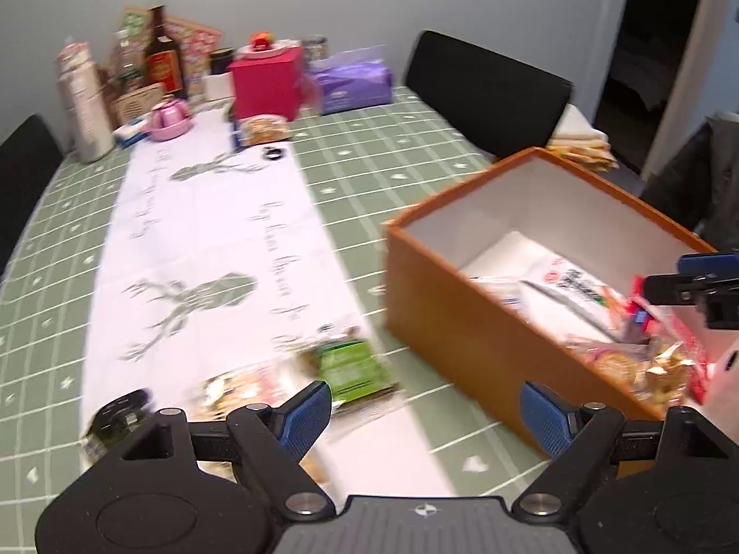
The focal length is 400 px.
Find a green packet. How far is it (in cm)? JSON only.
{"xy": [347, 364], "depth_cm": 30.1}
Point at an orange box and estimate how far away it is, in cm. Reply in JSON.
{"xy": [477, 342], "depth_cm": 26.9}
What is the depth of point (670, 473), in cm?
6.1
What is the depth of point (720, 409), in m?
0.27
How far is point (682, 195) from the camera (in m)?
0.72
